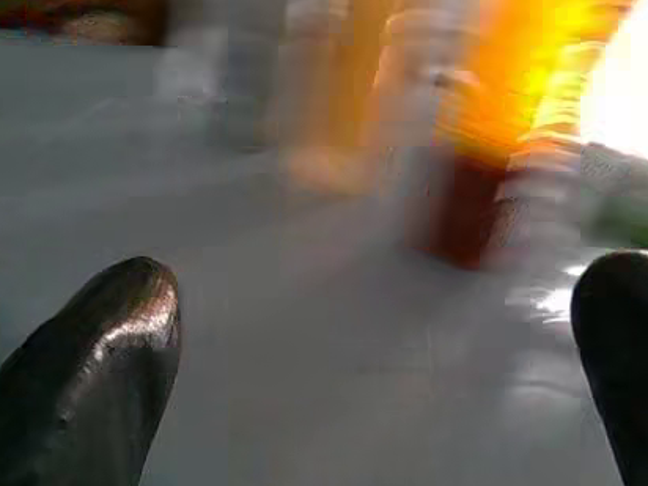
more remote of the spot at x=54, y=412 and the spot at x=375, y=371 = The spot at x=375, y=371.
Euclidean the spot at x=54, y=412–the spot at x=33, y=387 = 0.4 centimetres.
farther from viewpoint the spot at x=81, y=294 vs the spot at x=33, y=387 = The spot at x=81, y=294.
